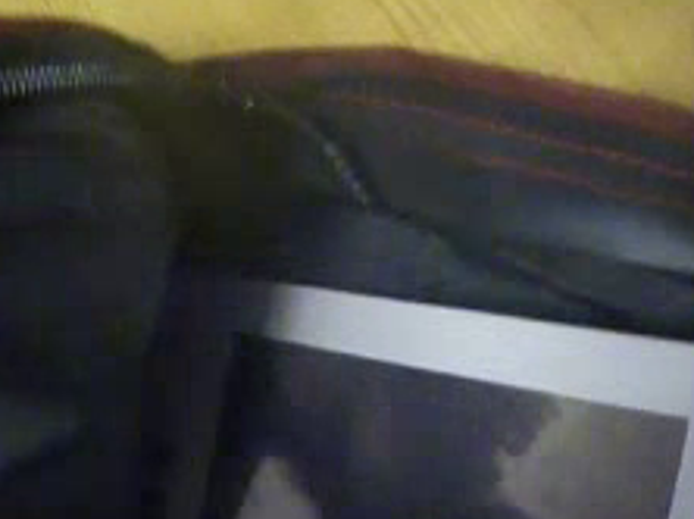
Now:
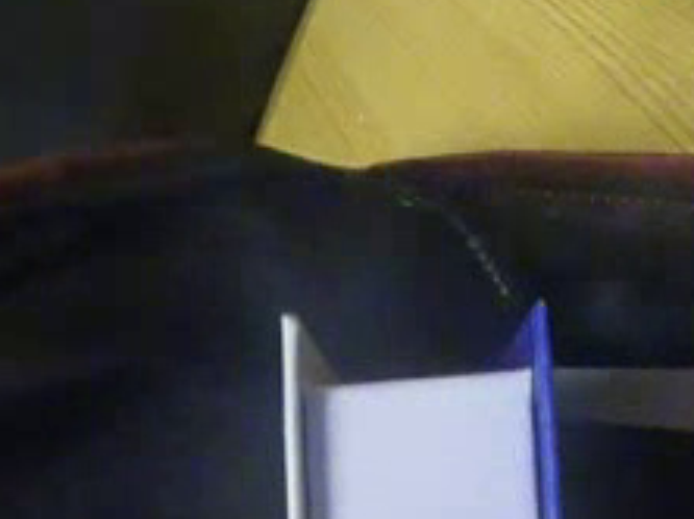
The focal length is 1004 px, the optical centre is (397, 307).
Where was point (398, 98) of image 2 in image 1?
out of view
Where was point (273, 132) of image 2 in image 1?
out of view
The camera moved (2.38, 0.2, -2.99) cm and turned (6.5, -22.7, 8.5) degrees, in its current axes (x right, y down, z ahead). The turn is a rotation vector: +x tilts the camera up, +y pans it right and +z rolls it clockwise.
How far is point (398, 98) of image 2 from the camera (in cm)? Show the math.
Match in image 1: out of view, so can't triangulate
Depth by eye ≈ 48.2 cm
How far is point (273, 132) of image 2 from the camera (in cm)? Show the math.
Match in image 1: out of view, so can't triangulate
Depth by eye ≈ 60.5 cm
